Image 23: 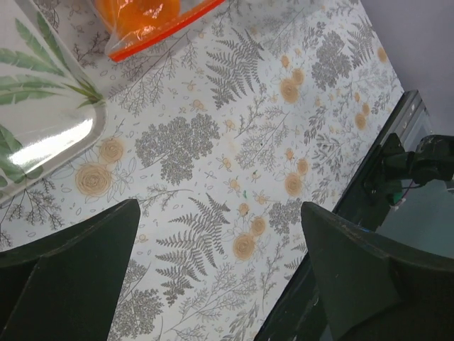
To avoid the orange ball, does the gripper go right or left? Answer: Right.
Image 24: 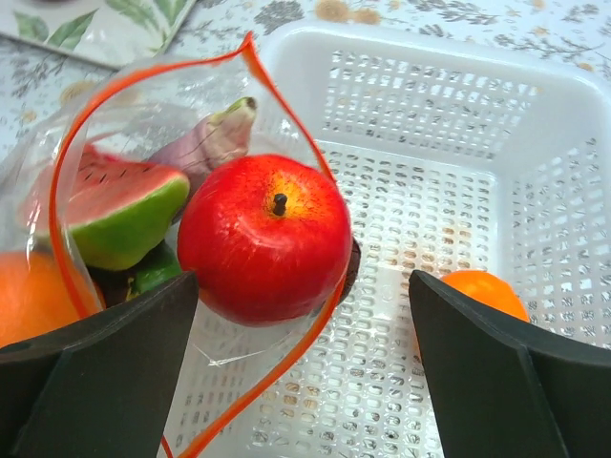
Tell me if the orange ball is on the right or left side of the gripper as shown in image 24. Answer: Left.
